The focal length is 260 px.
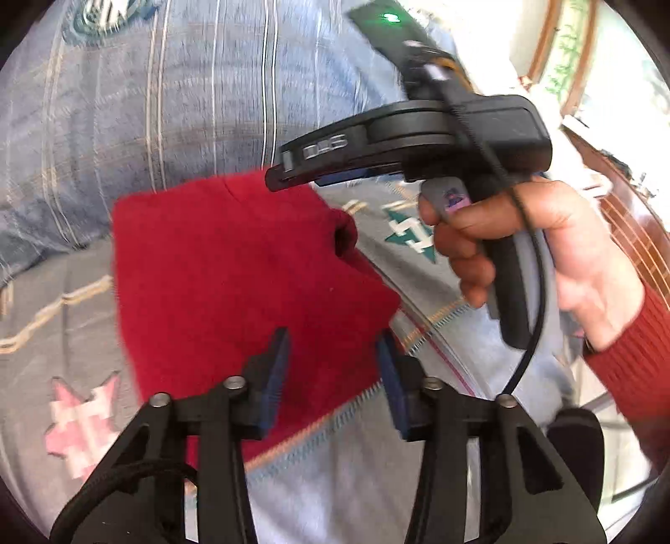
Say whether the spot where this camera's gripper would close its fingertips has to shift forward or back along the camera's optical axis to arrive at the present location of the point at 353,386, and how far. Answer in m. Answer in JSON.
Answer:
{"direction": "forward", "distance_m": 0.039}

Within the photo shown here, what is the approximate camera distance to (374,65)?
0.34 meters

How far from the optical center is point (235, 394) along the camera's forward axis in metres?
0.07

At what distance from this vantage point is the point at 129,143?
0.20m

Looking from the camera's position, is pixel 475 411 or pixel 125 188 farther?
pixel 125 188

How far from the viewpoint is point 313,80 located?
29.8cm

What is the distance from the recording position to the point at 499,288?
0.12 metres

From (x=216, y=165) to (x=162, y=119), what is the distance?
3.83 inches

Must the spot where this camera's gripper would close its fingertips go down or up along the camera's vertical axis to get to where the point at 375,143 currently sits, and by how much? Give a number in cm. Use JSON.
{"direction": "up", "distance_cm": 8.4}

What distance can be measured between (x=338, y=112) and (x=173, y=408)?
41.0 cm

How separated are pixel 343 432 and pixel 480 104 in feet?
0.64

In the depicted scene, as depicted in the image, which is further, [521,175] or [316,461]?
[316,461]

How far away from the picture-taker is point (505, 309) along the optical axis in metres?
0.12

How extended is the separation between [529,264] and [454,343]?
0.12 meters

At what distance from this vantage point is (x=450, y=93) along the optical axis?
0.08 meters

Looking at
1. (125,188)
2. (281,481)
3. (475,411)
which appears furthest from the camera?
(125,188)

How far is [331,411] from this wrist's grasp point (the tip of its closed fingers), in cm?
6.4

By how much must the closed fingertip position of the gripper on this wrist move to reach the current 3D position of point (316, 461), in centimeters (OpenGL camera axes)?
(-0.9, -8.4, -0.3)

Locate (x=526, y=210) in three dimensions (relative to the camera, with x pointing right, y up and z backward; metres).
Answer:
(0.082, 0.027, -0.084)

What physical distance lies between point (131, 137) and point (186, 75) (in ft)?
0.33

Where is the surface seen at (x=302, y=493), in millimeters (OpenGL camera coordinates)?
(-17, -134, -116)

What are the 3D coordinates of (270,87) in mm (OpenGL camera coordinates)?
(-82, 251, -274)

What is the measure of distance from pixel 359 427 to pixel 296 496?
64 mm

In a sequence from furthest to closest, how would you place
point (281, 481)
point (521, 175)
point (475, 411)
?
point (281, 481), point (521, 175), point (475, 411)

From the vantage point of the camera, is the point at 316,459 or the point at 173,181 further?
the point at 173,181

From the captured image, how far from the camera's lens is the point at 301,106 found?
0.31 meters

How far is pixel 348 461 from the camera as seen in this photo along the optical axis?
134 millimetres
